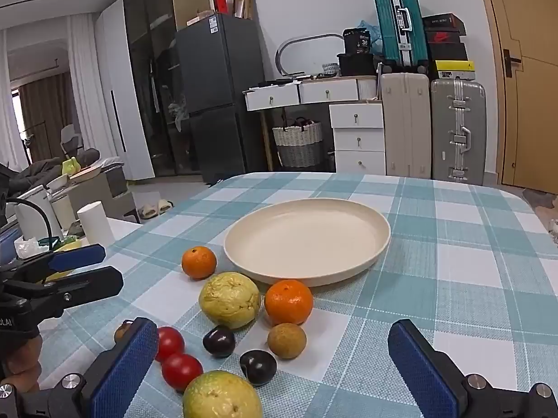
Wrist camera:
To move the view from the red tomato @ x=181, y=368 over to the brown fruit @ x=286, y=339, should the frame pan right or left? -> Right.
Suppose I flip the picture like a mirror. Where does the red tomato @ x=181, y=368 land relative to the brown fruit @ x=286, y=339: left or right? -> Right.
